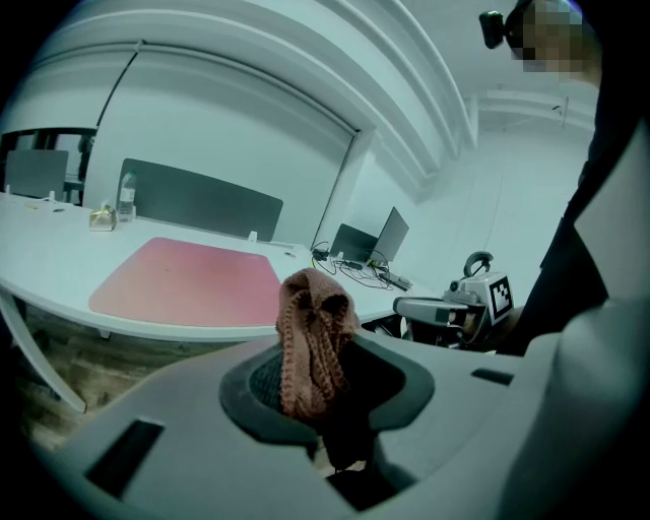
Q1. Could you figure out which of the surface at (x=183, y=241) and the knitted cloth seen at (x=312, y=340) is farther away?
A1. the surface at (x=183, y=241)

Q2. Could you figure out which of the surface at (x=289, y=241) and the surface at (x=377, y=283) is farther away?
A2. the surface at (x=289, y=241)

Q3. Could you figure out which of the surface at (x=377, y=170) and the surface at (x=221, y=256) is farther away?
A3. the surface at (x=377, y=170)

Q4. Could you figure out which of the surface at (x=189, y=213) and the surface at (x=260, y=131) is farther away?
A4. the surface at (x=260, y=131)

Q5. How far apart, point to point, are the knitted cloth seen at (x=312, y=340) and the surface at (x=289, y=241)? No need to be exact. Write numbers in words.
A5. one hundred thirteen centimetres

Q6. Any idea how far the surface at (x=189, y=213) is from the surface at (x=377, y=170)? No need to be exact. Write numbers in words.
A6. one hundred thirty centimetres

